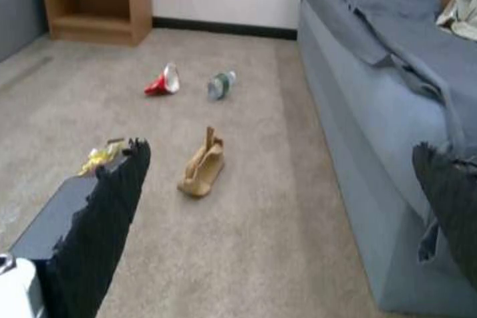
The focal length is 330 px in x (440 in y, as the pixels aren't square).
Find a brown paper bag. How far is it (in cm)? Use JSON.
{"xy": [205, 168], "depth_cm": 78.1}
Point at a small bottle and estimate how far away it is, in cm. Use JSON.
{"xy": [221, 85], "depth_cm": 114.4}
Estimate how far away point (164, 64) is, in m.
1.39
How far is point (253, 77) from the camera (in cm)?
135.6
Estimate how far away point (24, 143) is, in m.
0.86
